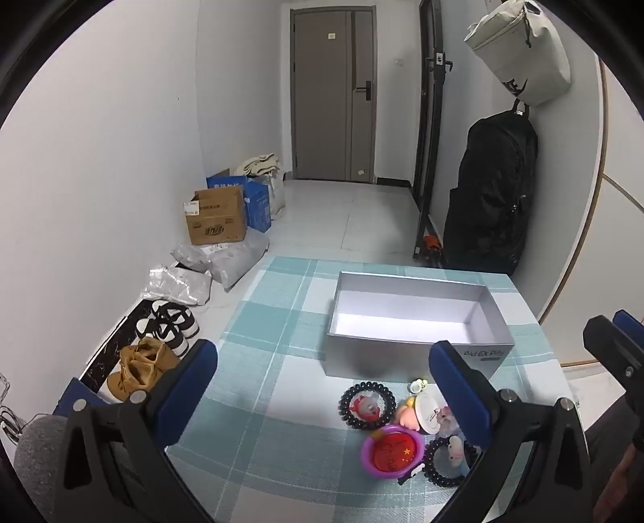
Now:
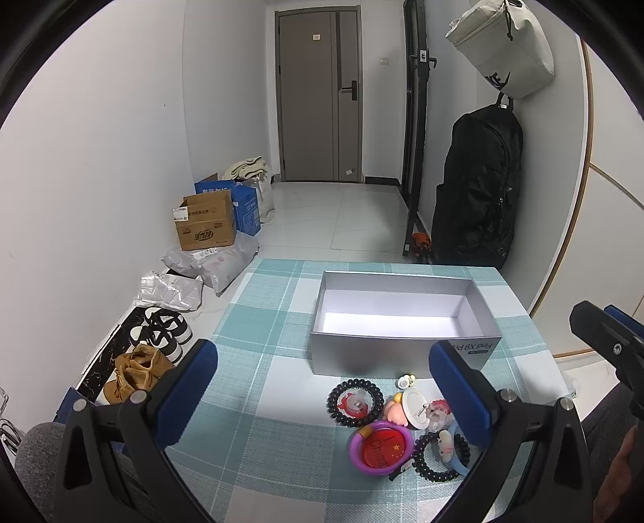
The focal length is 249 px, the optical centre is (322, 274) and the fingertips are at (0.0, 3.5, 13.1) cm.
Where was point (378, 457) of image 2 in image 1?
[389, 461]
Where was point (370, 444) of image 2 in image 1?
[381, 447]
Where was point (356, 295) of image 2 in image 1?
[374, 297]
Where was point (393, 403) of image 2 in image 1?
[406, 407]
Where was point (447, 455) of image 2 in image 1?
[457, 461]
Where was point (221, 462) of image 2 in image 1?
[229, 461]
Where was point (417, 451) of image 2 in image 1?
[427, 456]
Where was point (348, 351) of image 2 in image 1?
[361, 354]
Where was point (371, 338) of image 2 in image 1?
[385, 341]
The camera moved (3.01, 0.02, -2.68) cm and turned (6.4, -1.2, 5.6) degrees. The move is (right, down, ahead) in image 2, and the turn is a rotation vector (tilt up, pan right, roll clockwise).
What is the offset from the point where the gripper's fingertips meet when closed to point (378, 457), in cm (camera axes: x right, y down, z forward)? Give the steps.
Match in image 1: (389, 461)
Lens distortion: too large to triangulate
Depth by eye ≈ 15.8 cm
Right of the camera ≈ 4.6 cm
Down from the camera ≈ 14.9 cm
Offset = (right, down, depth) − fingertips = (4.6, 14.9, 15.8) − (0.0, 3.5, 13.1) = (4.6, 11.4, 2.7) cm
If I closed now, would that point be between the fingertips? no
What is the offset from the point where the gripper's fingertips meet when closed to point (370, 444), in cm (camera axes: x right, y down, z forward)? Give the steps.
Match in image 1: (381, 447)
Lens distortion: too large to triangulate
Depth by eye ≈ 17.0 cm
Right of the camera ≈ 4.1 cm
Down from the camera ≈ 14.3 cm
Offset = (right, down, depth) − fingertips = (4.1, 14.3, 17.0) − (0.0, 3.5, 13.1) = (4.1, 10.8, 3.9) cm
If I closed now, would that point be between the fingertips? no
